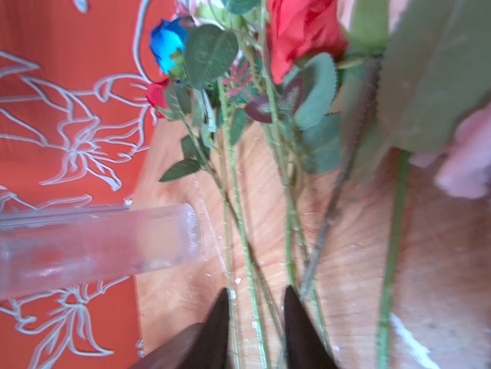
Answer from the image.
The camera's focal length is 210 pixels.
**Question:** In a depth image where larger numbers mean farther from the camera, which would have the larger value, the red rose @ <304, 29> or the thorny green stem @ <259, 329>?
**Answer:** the thorny green stem

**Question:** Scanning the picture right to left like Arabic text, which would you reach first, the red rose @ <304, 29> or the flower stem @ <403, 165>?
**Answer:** the flower stem

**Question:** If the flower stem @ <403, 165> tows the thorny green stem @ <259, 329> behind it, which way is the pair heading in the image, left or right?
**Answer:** right

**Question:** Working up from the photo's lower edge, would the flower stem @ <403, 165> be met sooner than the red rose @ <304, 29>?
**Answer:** yes

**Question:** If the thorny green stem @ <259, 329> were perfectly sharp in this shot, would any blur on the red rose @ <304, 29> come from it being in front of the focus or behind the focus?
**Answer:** in front of the focus

